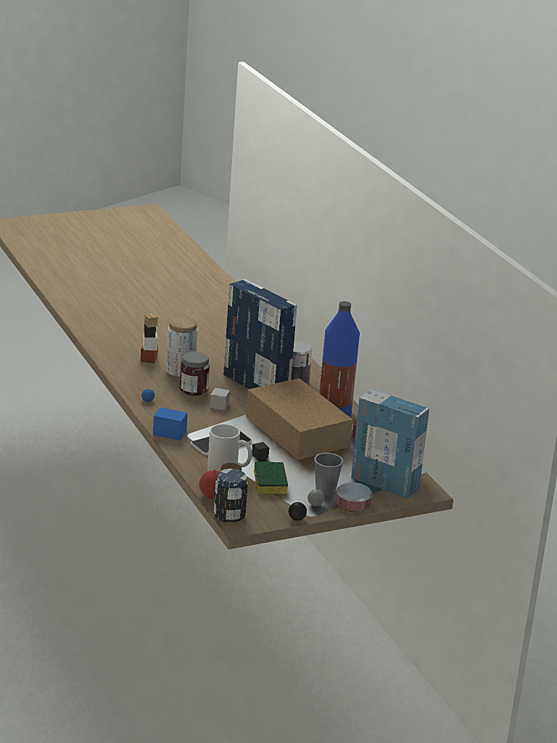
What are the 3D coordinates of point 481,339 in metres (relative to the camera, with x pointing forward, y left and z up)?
(4.439, -0.520, 0.083)

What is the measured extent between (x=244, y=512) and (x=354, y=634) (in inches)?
50.86

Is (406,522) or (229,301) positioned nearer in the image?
(229,301)

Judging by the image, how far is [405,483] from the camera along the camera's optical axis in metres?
4.11

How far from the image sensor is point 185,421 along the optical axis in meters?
4.31

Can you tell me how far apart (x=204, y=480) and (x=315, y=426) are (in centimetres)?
35.9

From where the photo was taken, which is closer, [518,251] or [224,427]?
[224,427]

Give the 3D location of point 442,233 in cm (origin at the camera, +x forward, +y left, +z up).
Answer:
(455.7, -43.0, 36.3)

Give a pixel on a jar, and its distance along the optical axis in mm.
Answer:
(230, 495), 3928 mm

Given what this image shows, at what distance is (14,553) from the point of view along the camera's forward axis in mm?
5398

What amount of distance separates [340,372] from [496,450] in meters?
0.45

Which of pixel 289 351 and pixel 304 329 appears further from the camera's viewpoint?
pixel 304 329

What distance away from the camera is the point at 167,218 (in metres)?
5.61

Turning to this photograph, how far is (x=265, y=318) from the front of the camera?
4.45 meters

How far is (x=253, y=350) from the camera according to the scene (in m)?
4.52

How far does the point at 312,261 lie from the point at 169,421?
3.893ft

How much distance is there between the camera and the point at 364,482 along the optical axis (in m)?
4.17

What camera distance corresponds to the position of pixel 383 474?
13.564 ft
